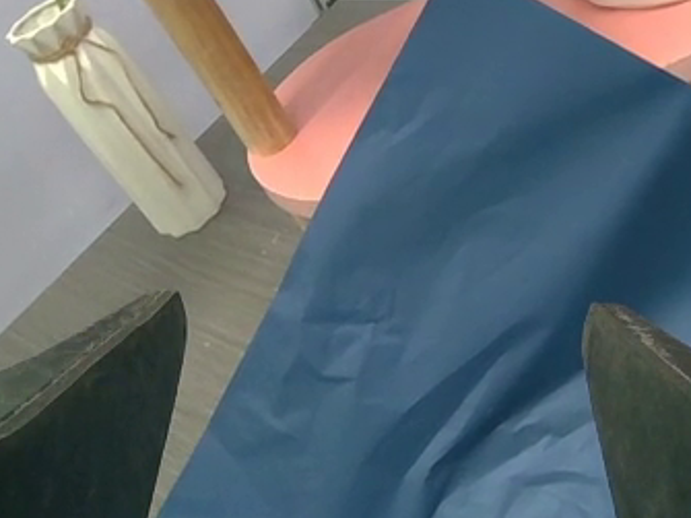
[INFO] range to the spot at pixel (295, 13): 1084 millimeters
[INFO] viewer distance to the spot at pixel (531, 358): 429 millimeters
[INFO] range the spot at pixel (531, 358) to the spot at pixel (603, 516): 93 millimeters
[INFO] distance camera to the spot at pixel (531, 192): 386 millimeters
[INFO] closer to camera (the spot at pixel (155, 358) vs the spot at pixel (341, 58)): The spot at pixel (155, 358)
